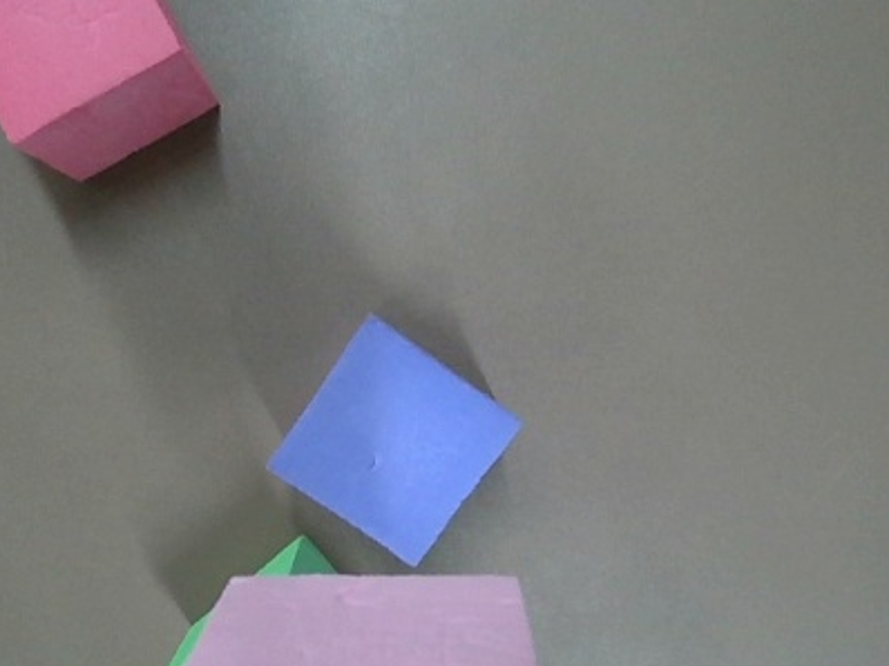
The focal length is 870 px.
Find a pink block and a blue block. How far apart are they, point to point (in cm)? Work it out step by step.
Pink block: pixel (48, 1), depth ~ 25.4 cm
Blue block: pixel (396, 436), depth ~ 27.9 cm
Gap in the image plane ~ 16.5 cm
Depth gap = 27.9 - 25.4 = 2.5 cm
Straight-line distance = sqrt(gap in the image plane**2 + depth gap**2) = sqrt(16.5**2 + 2.5**2) = 16.7 cm
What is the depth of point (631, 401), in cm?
34.2
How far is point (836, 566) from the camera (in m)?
0.356
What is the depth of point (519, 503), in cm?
34.6
